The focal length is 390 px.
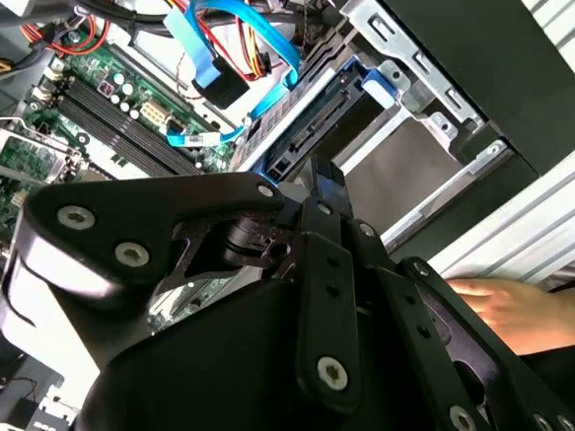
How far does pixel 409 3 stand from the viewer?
14.5 cm

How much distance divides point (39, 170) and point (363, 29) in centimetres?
33.0

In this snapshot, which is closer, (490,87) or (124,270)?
(124,270)

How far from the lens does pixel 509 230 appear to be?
1.330 ft

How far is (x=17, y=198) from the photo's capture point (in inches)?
14.30

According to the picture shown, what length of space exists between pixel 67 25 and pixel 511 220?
434mm

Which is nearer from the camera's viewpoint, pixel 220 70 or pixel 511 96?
pixel 220 70

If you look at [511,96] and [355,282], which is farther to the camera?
[511,96]

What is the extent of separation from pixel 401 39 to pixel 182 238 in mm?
122

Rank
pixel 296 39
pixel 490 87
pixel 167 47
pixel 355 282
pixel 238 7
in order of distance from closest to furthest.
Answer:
1. pixel 355 282
2. pixel 490 87
3. pixel 238 7
4. pixel 296 39
5. pixel 167 47

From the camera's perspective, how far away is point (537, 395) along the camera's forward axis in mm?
88

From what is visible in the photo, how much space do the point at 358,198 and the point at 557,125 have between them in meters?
0.159

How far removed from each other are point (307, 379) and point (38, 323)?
53 millimetres

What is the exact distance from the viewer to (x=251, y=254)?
0.113m

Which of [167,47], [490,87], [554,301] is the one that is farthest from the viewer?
[554,301]

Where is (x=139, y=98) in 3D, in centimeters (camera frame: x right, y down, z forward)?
(-12.2, -9.7, 32.0)

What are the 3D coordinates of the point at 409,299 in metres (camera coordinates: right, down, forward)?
(0.030, 0.021, 0.095)

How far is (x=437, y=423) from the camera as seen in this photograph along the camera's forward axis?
65 millimetres

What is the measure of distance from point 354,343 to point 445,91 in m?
0.134

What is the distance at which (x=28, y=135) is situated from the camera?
33.0 centimetres

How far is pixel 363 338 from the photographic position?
0.087m

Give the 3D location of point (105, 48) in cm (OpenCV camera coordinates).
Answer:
(-14.3, -13.1, 30.3)

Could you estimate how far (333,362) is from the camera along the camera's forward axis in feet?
0.221
